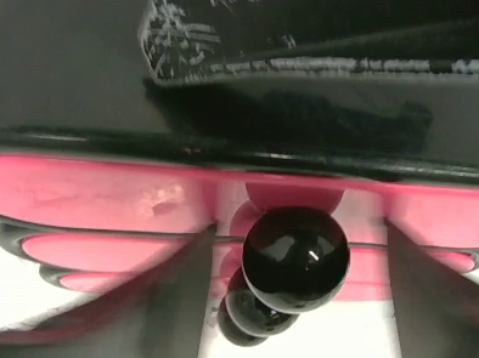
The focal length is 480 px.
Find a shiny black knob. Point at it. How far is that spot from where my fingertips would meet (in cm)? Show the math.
Where the fingertips would meet: pixel (299, 232), depth ≈ 14.9 cm
Shiny black knob: pixel (296, 246), depth ≈ 12.7 cm
Forward = object depth − fingertip depth = 12.7 − 14.9 = -2.2 cm
Right of the fingertips ≈ -0.1 cm
Down from the fingertips ≈ 0.1 cm
Distance = √(forward² + right² + down²) = √((-2.2)² + (-0.1)² + 0.1²) = 2.2 cm
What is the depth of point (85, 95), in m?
0.107
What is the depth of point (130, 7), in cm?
12.0
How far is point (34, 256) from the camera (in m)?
0.178
